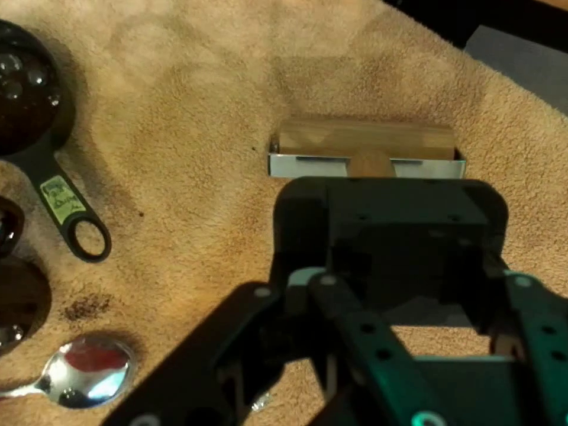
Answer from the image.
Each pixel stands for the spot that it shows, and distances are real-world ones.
Measure how far point (454, 350) and point (490, 142) are from each other.
approximately 15 centimeters
Is point (518, 47) further back in the scene than point (96, 318)? (Y/N)
Y
In the actual world, point (278, 71) is how far from point (96, 318)?
approximately 21 centimeters
How far apart, point to point, are point (345, 108) and point (518, 47)?
approximately 69 centimeters
